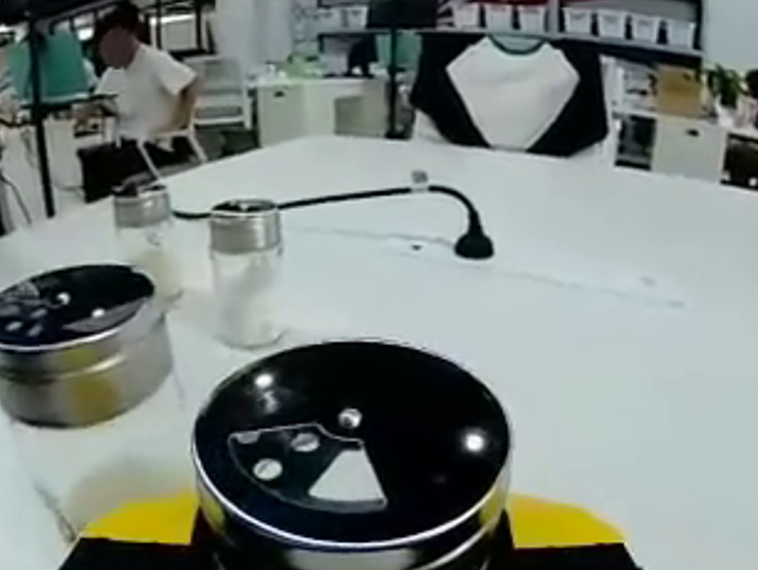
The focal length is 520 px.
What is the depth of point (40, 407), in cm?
10.5
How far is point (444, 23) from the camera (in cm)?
477.2
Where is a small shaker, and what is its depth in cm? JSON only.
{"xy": [243, 226], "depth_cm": 30.3}
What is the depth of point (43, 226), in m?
0.591
